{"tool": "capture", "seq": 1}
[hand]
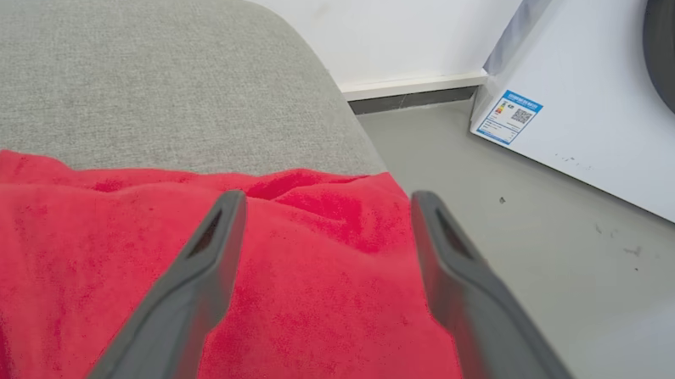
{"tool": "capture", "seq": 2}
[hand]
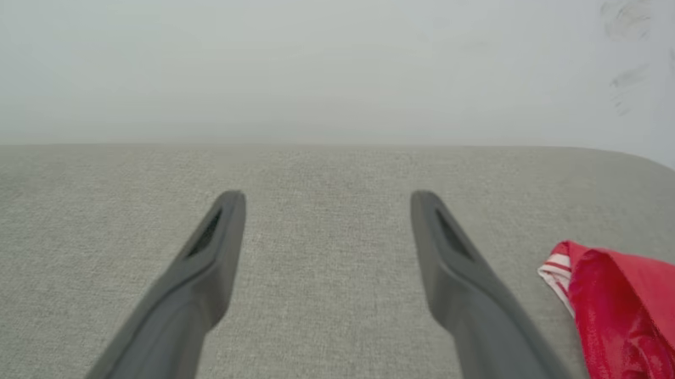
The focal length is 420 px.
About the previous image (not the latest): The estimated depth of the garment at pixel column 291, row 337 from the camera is 6 inches.
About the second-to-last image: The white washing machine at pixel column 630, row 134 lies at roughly 32 inches from the camera.
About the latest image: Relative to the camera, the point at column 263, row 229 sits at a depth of 13 inches.
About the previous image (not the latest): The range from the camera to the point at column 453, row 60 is 32 inches.
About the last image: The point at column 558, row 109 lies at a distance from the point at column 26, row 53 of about 32 inches.
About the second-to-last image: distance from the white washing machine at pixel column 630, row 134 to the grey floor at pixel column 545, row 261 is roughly 12 inches
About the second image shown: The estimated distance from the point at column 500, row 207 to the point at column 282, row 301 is 8 inches.
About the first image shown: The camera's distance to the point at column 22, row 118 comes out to 8 inches.
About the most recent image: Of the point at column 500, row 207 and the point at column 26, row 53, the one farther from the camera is the point at column 26, row 53.
